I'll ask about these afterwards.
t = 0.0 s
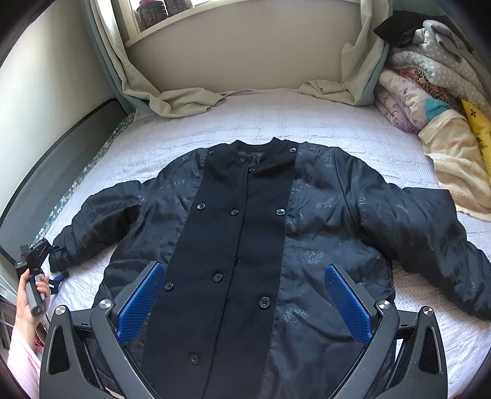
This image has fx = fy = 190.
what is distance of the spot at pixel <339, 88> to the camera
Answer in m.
0.625 metres

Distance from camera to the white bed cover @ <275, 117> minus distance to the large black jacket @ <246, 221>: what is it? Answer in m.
0.262 metres

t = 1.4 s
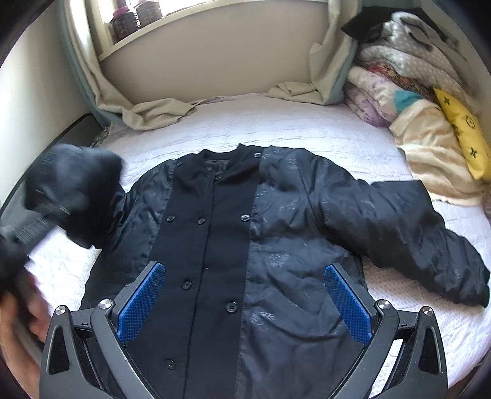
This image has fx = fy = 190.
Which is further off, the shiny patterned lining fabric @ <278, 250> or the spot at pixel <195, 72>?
The spot at pixel <195, 72>

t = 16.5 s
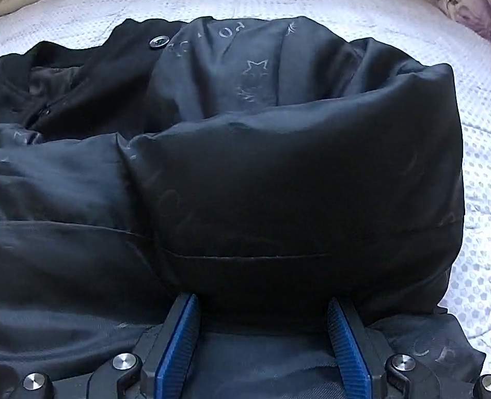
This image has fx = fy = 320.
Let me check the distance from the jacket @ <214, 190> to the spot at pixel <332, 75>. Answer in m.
0.097 metres

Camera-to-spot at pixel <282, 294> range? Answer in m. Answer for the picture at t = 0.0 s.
0.219 metres

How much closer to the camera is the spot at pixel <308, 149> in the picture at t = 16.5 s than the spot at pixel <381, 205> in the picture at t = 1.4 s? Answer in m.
0.130 metres

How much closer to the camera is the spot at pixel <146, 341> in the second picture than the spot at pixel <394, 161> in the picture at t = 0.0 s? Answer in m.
0.151 metres

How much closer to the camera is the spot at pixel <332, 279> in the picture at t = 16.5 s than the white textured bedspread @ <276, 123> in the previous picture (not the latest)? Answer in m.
0.462 metres

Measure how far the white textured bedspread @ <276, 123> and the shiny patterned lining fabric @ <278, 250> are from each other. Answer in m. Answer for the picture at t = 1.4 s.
0.455 metres

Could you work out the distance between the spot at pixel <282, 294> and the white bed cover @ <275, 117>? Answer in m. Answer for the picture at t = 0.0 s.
0.560 metres

